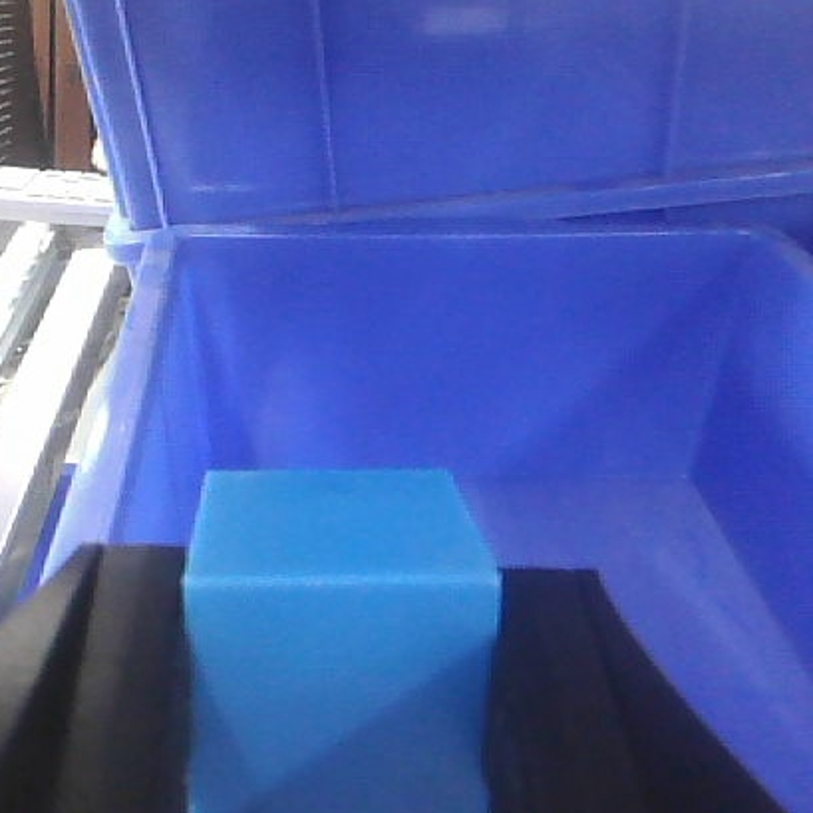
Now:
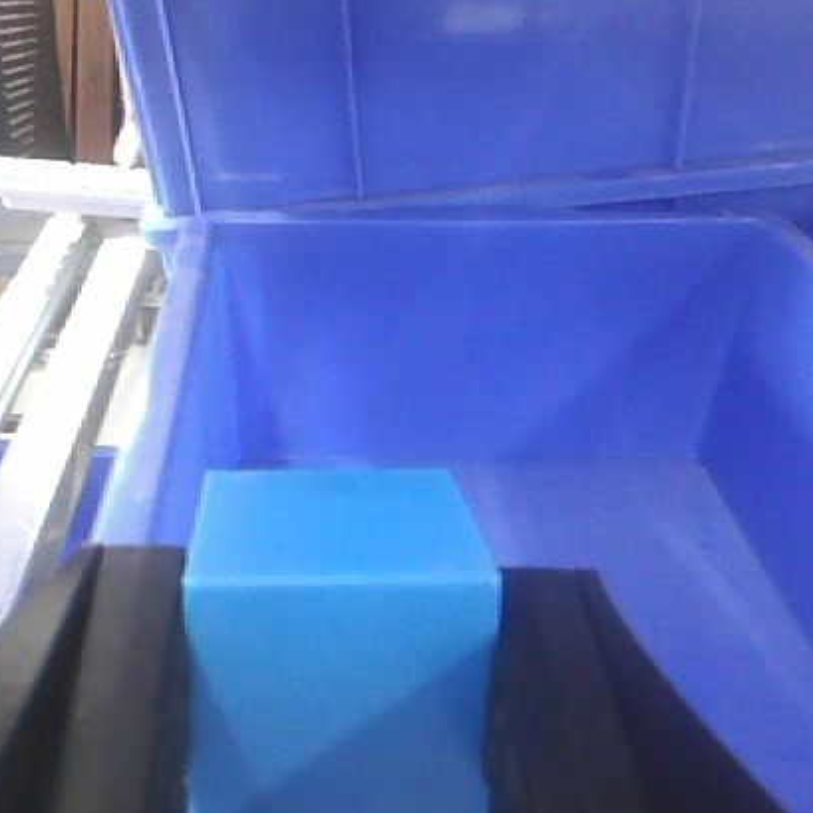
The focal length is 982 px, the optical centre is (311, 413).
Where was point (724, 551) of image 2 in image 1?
[718, 577]
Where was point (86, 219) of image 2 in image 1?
[56, 228]
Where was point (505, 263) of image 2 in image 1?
[488, 277]
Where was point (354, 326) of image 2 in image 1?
[331, 344]
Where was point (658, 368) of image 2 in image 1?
[648, 385]
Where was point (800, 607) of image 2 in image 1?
[798, 638]
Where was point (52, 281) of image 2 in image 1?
[19, 292]
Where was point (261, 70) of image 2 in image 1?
[230, 75]
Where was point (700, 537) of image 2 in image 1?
[693, 562]
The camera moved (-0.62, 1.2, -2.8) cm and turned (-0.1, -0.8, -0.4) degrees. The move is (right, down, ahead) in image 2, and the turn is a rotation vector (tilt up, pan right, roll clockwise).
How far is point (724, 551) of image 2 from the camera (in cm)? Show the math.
Same point in image 1: (718, 577)
Lens distortion: small
With the camera's turn undone = (718, 577) rotated by (0.1, 0.8, 0.4) degrees = (733, 579)
Shift in y = 579 - 551 = 28 px
Pixels from centre = 579 - 413 = 166 px
Depth = (focal length * move down - pixels from centre * move ahead) / shift = (982 * 1.2 - 166 * (-2.8)) / 28 = (1178.4 - (-464.8)) / 28 = 1643.2 / 28 = 58.7 cm
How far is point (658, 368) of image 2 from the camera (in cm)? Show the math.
Same point in image 1: (648, 385)
Lens distortion: small
With the camera's turn undone = (648, 385) rotated by (0.1, 0.8, 0.4) degrees = (664, 386)
Shift in y = 386 - 368 = 18 px
Pixels from centre = 386 - 413 = -27 px
Depth = (focal length * move down - pixels from centre * move ahead) / shift = (982 * 1.2 - (-27) * (-2.8)) / 18 = (1178.4 - 75.6) / 18 = 1102.8 / 18 = 61.3 cm
